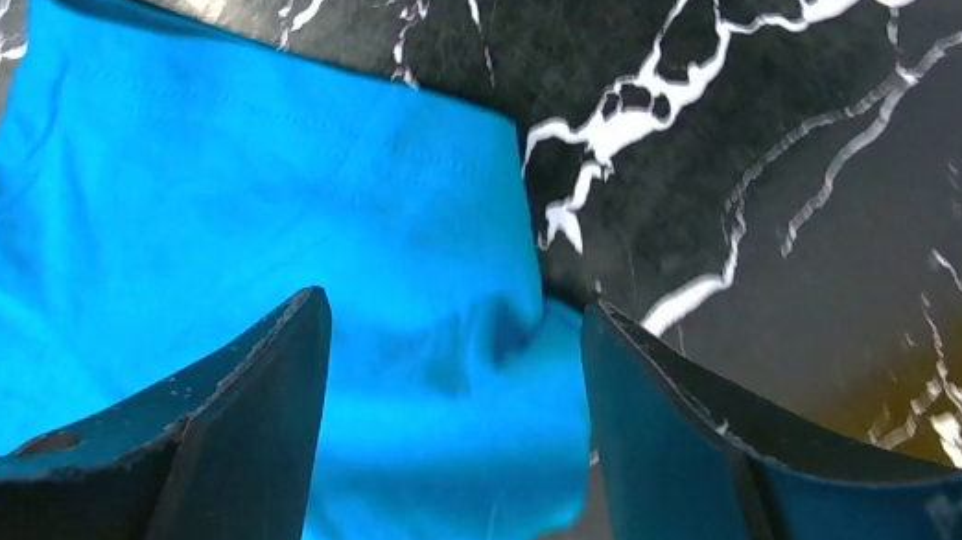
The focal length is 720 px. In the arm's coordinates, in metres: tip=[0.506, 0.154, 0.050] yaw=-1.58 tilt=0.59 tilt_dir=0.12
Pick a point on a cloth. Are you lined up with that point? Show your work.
Cloth: pixel (185, 174)
Going straight down, the gripper lands at: (461, 264)
Error right in the image ≈ -0.070 m
Error up in the image ≈ 0.021 m
Image right, in the arm's axes = (cos(yaw), sin(yaw)) = (cos(-1.58), sin(-1.58)) = (-0.009, -1.000)
Image up, in the arm's axes = (-sin(yaw), cos(yaw)) = (1.000, -0.009)
Move = error right · image right + error up · image up = -0.070 · (-0.009, -1.000) + 0.021 · (1.000, -0.009) = (0.022, 0.070) m
Goal = tip + move = (0.506, 0.154) + (0.022, 0.070) = (0.528, 0.224) m
Length of the move = √(0.022² + 0.070²) = 0.073 m
Lined up (within 0.02 m)? 0.073 ≥ 0.02, so no
